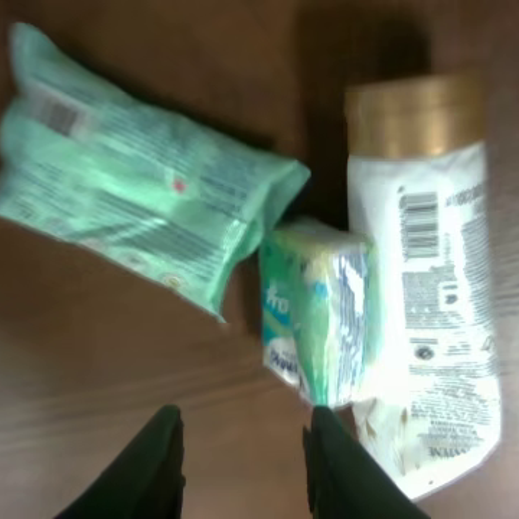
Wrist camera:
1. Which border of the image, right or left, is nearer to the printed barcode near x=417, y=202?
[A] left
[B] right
B
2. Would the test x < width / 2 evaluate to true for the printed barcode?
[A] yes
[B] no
B
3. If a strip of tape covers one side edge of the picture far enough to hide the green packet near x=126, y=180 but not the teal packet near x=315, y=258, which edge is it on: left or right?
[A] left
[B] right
A
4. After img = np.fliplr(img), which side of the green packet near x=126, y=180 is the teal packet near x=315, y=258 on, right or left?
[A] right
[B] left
B
